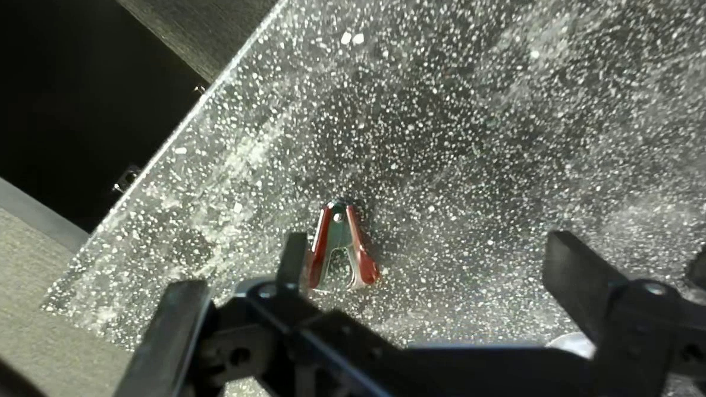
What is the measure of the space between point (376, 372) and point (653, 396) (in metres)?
0.046

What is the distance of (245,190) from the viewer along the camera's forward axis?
26.0cm

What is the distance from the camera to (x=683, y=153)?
30.4 cm

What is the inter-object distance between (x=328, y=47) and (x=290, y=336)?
18.1 cm

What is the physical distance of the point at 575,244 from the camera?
0.148 metres

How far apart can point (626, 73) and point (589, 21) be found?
44 millimetres

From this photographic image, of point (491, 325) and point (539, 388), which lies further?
point (491, 325)

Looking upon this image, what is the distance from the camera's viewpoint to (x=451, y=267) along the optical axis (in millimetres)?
308

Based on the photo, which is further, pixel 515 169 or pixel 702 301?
pixel 702 301

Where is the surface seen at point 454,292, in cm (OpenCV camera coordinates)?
(7.4, 6.8, 31.7)

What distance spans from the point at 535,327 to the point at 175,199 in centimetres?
28.5

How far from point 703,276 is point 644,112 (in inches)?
6.15

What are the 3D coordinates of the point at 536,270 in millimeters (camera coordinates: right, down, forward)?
(136, 53, 323)

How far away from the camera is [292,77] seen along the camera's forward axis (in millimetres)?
241

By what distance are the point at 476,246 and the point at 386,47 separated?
148 mm

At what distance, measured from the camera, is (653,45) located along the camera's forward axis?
0.270m

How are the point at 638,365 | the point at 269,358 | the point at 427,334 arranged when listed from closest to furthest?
the point at 638,365, the point at 269,358, the point at 427,334

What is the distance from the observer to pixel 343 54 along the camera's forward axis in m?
0.241

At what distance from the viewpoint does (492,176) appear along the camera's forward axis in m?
0.285

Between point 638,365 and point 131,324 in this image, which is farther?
point 131,324

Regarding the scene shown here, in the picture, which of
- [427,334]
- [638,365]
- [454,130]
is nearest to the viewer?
[638,365]

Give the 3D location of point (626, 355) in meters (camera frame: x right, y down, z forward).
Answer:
(0.053, 0.031, 0.085)

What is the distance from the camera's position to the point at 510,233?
30.6 cm
